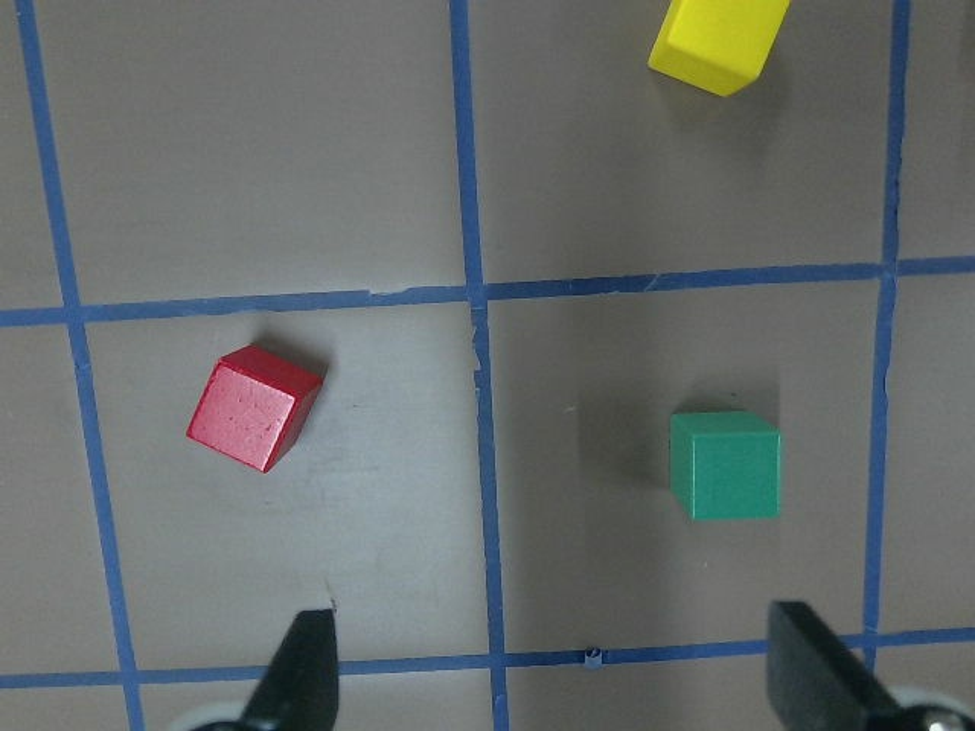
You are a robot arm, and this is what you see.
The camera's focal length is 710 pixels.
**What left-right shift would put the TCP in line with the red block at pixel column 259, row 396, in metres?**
0.137 m to the left

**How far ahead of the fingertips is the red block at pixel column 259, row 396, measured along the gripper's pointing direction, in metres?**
0.217 m

